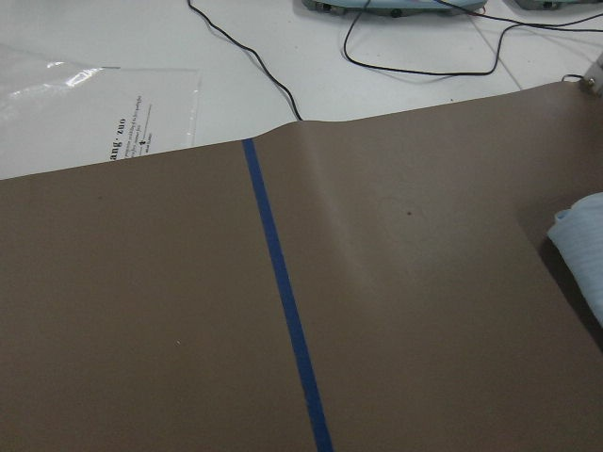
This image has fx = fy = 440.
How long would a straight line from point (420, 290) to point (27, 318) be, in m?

I get 0.286 metres.

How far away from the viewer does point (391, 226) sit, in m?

That's 0.365 metres.

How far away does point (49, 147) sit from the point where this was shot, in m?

Approximately 0.490 metres.

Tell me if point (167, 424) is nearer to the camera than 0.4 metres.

yes

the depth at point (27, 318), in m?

0.306 metres, roughly.

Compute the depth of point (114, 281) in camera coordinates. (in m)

It's 0.324 metres away.

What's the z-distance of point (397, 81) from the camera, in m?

Point (397, 81) sits about 0.606 metres away.

